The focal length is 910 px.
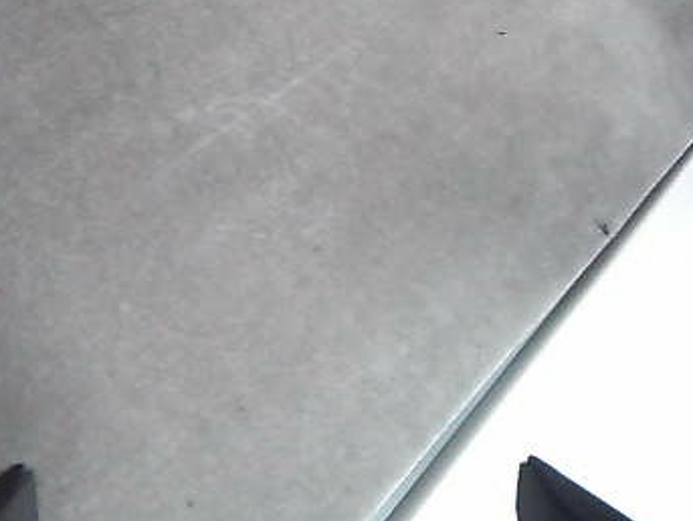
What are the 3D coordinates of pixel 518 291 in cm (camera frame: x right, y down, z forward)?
(7.4, 1.4, 40.2)

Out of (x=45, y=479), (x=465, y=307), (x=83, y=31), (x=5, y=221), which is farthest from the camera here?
(x=465, y=307)

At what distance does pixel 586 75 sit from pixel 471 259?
139 millimetres

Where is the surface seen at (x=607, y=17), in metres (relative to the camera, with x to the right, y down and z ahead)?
(0.137, -0.129, 0.500)

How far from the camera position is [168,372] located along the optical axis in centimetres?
31.3

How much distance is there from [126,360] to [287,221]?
0.289ft

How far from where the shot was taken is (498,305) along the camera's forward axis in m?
0.394

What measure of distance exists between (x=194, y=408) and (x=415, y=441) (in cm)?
8.9

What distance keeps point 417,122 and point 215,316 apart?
13.9 centimetres

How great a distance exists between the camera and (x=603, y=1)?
503 millimetres

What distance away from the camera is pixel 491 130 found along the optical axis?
429 mm

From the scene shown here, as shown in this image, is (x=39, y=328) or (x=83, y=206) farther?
(x=83, y=206)

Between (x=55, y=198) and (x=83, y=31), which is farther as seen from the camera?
(x=83, y=31)

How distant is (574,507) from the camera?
0.348ft

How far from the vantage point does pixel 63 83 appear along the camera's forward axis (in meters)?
0.332

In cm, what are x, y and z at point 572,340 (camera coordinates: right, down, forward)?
(9.8, 3.5, 40.7)

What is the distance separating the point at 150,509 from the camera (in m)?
0.294

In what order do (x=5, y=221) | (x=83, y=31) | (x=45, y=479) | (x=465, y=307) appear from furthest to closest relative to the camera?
(x=465, y=307) > (x=83, y=31) > (x=5, y=221) > (x=45, y=479)

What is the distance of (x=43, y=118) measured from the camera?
323 mm

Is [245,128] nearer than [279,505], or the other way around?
[279,505]

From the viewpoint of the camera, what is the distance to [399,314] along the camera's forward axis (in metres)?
0.368

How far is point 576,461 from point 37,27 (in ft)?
0.897

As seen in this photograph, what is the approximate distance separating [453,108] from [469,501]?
0.576ft
